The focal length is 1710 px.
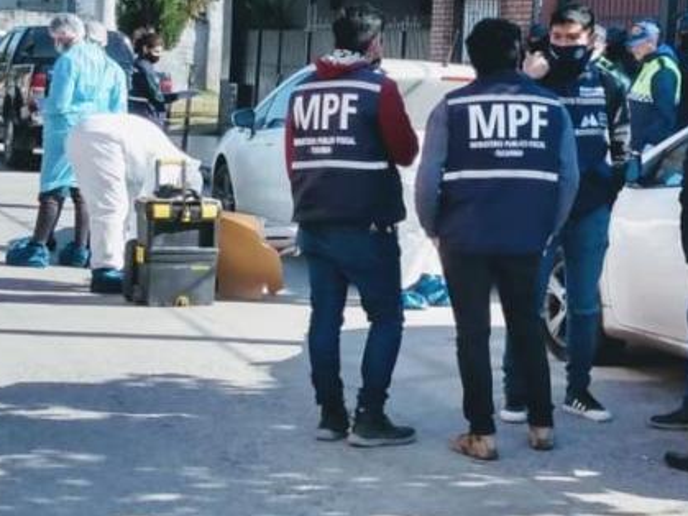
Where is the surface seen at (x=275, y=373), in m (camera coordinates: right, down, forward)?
(-0.37, 0.62, 9.23)

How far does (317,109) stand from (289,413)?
158cm

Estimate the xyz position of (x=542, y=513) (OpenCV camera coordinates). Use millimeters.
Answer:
(757, 972, 6535)

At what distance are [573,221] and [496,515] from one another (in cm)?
223

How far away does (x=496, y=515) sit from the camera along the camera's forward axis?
6.49 m

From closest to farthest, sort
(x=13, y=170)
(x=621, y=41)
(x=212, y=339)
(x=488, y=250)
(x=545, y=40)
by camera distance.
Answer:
(x=488, y=250)
(x=545, y=40)
(x=212, y=339)
(x=621, y=41)
(x=13, y=170)

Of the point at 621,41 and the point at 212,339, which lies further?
the point at 621,41

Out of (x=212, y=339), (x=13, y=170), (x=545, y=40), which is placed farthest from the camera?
(x=13, y=170)

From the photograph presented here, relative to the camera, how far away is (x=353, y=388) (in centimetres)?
895

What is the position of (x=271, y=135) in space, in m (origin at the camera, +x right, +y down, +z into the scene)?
(-0.58, -0.98, 13.70)

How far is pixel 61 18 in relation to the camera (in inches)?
493

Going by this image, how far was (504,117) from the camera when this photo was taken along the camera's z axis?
281 inches

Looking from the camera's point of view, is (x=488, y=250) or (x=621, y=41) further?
(x=621, y=41)

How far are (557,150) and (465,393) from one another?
111 centimetres

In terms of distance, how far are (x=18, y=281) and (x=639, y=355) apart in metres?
4.66

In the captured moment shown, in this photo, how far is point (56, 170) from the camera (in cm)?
1277

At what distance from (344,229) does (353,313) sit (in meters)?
4.27

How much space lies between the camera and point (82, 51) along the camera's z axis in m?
12.6

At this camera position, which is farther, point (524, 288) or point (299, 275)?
point (299, 275)

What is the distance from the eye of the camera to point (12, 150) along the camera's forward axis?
2261cm

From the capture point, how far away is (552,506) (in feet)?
21.8

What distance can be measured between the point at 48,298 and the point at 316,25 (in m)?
19.0

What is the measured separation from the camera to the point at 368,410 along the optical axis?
7569 mm
